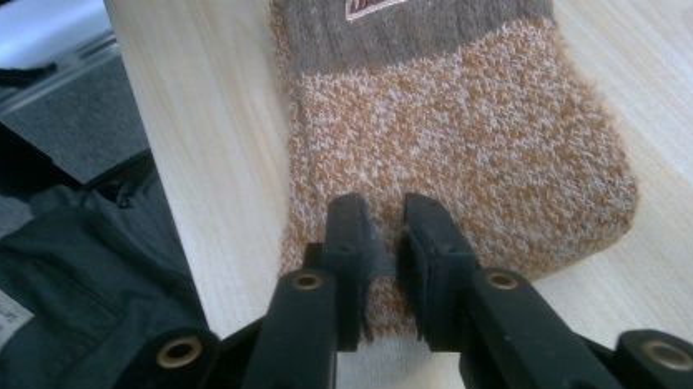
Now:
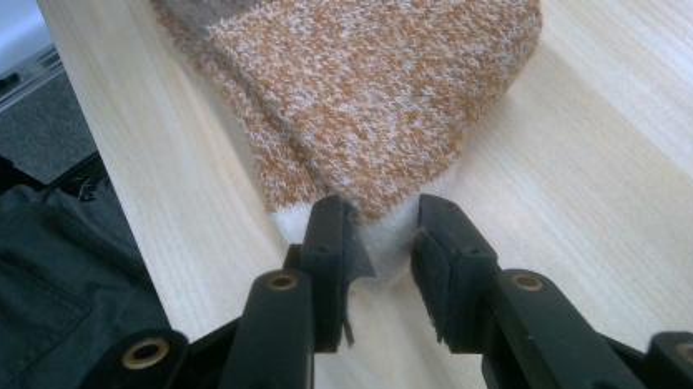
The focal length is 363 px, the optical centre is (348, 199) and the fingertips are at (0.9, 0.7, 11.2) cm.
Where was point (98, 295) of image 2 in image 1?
[133, 303]
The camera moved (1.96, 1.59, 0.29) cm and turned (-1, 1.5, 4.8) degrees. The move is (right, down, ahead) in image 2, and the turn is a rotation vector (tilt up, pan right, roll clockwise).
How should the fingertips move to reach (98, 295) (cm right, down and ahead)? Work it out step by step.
In image 1: (133, 303)
Lens distortion: small
With the camera's turn undone = (133, 303) rotated by (1, -1.5, -4.8) degrees = (131, 316)
Disparity in x = 131 − 98 = 33 px
Pixels from centre = 131 − 348 = -217 px
Depth = (focal length × move right − pixels from centre × move ahead) / disparity = (363 × 1.96 − (-217) × 0.29) / 33 = (711.48 − (-62.93)) / 33 = 774.41 / 33 = 23.5 cm
Right of the camera = (x − centre x) × depth / focal length = (98 − 348) × 23.5 / 363 = -16.2 cm
Down from the camera = (y − centre y) × depth / focal length = (295 − 199) × 23.5 / 363 = 6.2 cm
Offset = (right, down, depth) − fingertips = (-16.2, 6.2, 23.5) − (0.9, 0.7, 11.2) = (-17.1, 5.5, 12.3) cm
If I closed now, would that point be between the fingertips? no
